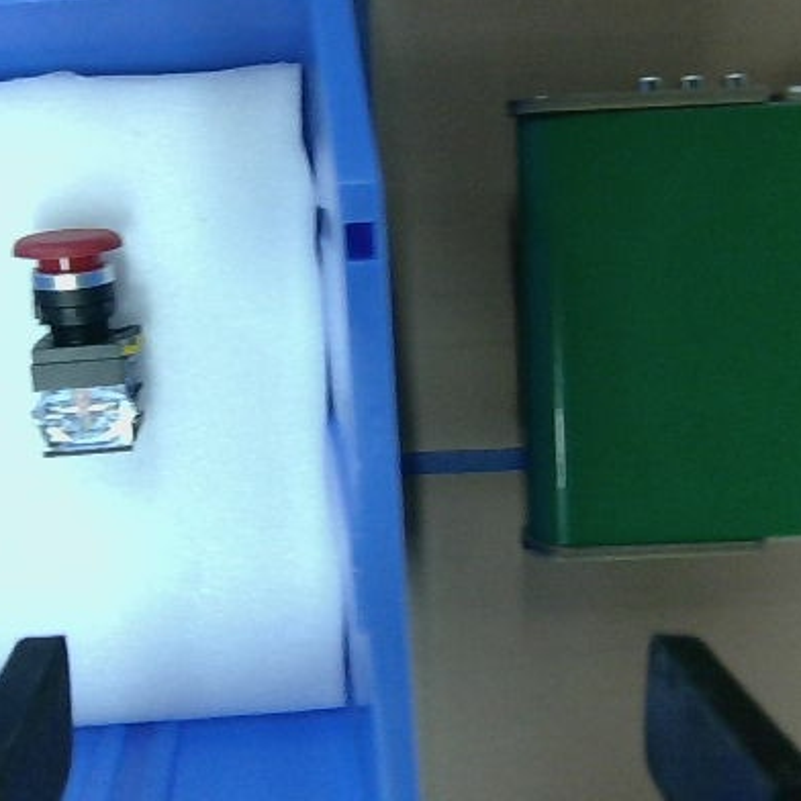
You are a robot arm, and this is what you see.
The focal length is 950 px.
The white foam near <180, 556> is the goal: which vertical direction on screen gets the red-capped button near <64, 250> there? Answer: down
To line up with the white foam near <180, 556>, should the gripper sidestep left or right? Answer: left
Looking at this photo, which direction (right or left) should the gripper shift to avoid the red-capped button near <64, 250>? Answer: right
